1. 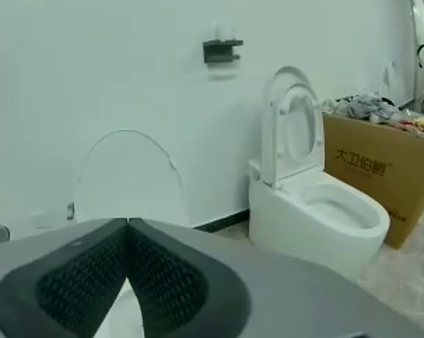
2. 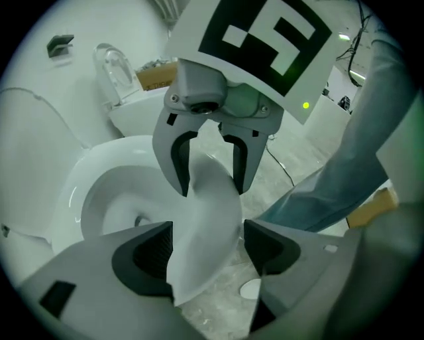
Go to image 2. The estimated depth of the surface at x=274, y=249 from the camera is 35 millimetres.
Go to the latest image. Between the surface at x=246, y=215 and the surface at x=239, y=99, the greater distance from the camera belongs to the surface at x=246, y=215.
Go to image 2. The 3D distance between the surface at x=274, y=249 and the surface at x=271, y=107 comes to 125 millimetres.
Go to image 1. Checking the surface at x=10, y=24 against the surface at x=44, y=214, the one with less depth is the surface at x=10, y=24.
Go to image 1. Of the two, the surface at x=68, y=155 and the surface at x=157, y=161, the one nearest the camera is the surface at x=157, y=161.
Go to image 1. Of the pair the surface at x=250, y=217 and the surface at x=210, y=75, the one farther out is the surface at x=250, y=217.
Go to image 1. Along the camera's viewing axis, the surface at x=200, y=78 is 959 millimetres out.
